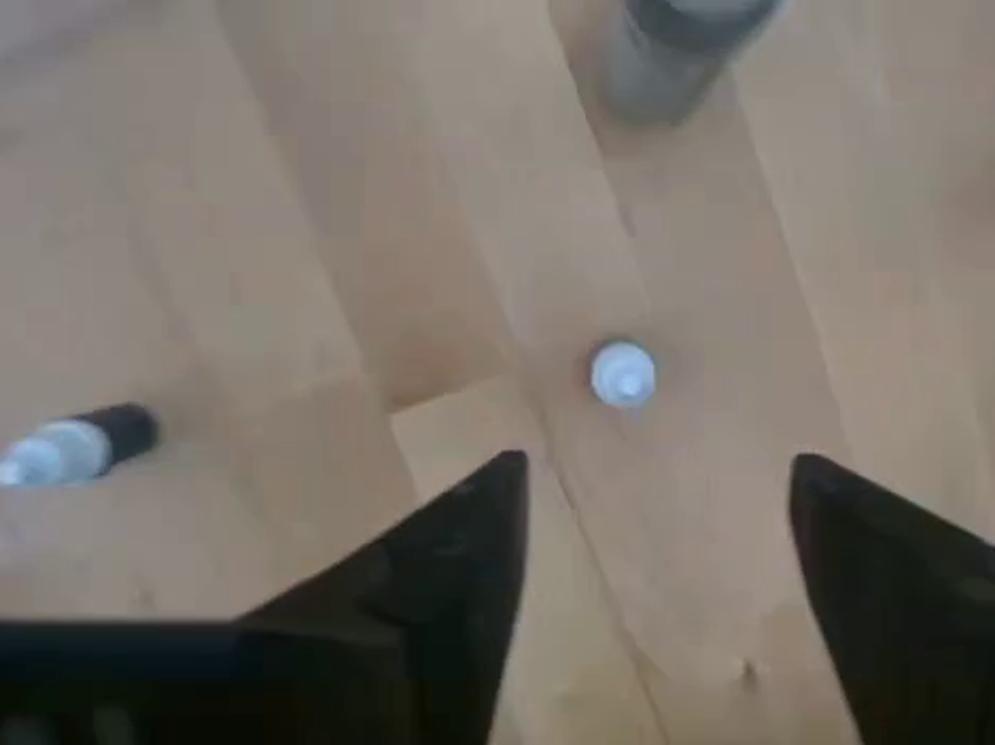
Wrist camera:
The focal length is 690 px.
<question>How far in front of the end effector tip, along its axis, is the upright bottle, in inches? Return JSON.</question>
<answer>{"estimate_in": 3.7}</answer>
<question>Quick one: lateral offset from the jaws to the upright bottle, in inches? Return JSON. Count right as positive.</question>
<answer>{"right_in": -0.2}</answer>
